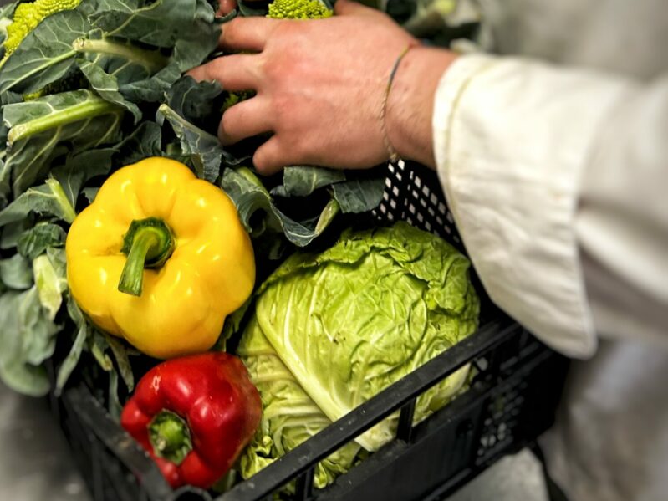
From the romanesco floret @ <34, 17> to the red bell pepper @ <195, 416> it is 25.3 cm.
The cuff of sleeve @ <521, 185> has a depth from the camera of 58.9 cm.
From the viewpoint of this photo, the red bell pepper @ <195, 416> is 65.6 cm away.
Between point <364, 91> and the green cabbage @ <354, 338>, the distance is 13.8 cm.
The distance from the camera to the thin cord bracelet @ <385, 102> is 65.8 cm.
From where the picture was taken, the yellow bell pepper @ <160, 258> is about 68.2 cm away.
Going straight from the cuff of sleeve @ <521, 185> to the yellow bell pepper @ <160, 258> covers 20.4 cm.
Taking depth into account, point <652, 25> and the thin cord bracelet @ <385, 102> are 13.9 cm apart.
